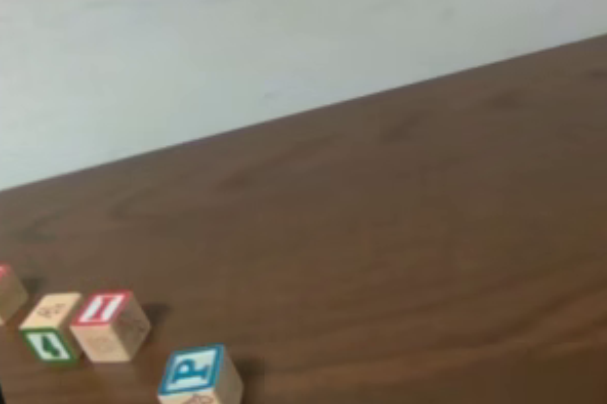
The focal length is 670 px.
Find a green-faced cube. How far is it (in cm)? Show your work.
Position in the image: (46, 329)
Opposite edges: (51, 294), (51, 361)
Size in the image = 361 - 294 = 67 px
Actual size ≈ 4.1 cm
Distance from the camera = focal length · actual size / size in the image = 670 · 4.1 / 67 = 41.0 cm
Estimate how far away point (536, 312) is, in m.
0.34
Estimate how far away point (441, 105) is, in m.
0.56
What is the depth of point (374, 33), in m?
0.61
